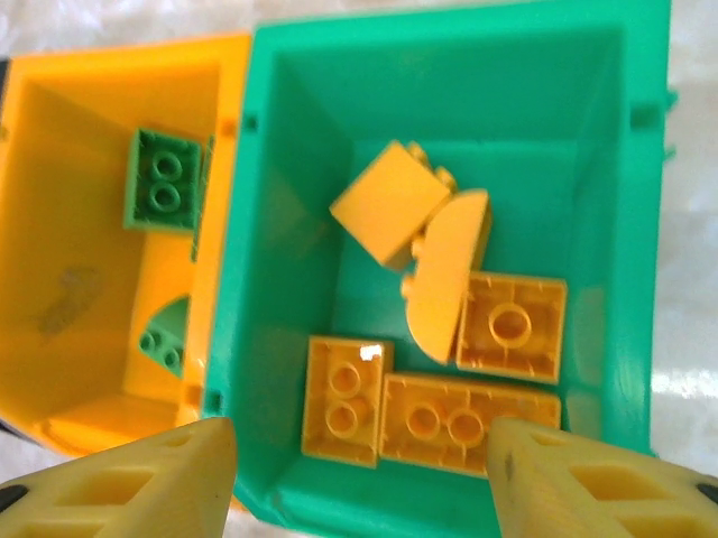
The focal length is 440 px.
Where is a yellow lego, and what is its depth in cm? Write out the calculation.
Position in the image: (344, 369)
Edge pixels: (342, 461), (352, 339)
Apparent size = √((352 - 342)² + (461 - 339)²) = 122 px
Physical size ≈ 4.8 cm
Distance from the camera = focal length × physical size / apparent size = 440 × 4.8 / 122 = 17.3 cm
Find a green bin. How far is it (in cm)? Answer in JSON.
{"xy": [540, 100], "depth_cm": 15.2}
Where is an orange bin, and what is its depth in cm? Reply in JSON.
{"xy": [85, 280], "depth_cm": 21.7}
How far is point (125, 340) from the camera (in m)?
0.243
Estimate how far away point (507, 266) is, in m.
0.186
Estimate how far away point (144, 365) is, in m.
0.242
